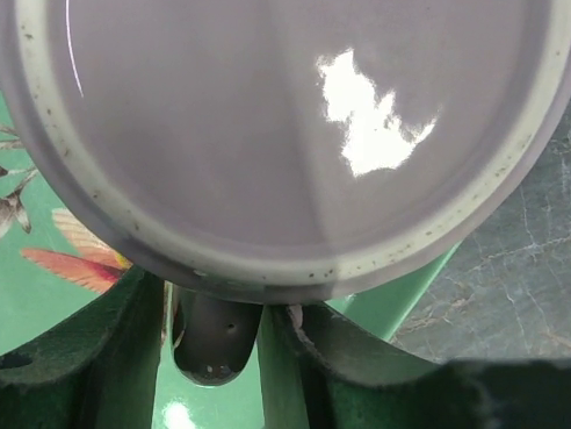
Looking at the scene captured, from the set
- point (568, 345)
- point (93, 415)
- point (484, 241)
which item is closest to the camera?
point (93, 415)

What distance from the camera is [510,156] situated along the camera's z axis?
0.304 feet

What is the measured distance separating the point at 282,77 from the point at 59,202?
0.113 meters

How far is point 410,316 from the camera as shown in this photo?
0.210 m

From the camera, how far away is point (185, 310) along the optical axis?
11.5 centimetres

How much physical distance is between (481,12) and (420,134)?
0.022 meters

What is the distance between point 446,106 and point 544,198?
13.3cm

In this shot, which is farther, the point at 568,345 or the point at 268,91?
the point at 568,345

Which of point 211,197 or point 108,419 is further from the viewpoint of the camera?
point 211,197

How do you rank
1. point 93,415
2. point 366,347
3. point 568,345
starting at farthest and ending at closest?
point 568,345 > point 366,347 > point 93,415

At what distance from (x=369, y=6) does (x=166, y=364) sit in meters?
0.155

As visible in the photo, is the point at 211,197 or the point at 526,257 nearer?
the point at 211,197

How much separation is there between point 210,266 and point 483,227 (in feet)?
0.469

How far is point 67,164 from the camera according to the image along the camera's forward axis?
8.0 centimetres

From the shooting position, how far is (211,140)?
8.5 cm

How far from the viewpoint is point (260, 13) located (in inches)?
3.18

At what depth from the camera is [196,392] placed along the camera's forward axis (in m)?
0.199

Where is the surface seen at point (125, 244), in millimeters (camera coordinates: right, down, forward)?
(-29, 5, 88)

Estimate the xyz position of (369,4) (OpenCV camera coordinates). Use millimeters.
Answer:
(13, -34, 84)

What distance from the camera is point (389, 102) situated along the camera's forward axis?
8.9 cm

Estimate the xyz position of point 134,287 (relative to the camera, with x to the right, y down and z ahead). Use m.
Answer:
(-0.034, 0.016, 0.108)

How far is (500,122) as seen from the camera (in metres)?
0.092

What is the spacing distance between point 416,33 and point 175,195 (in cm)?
4.9
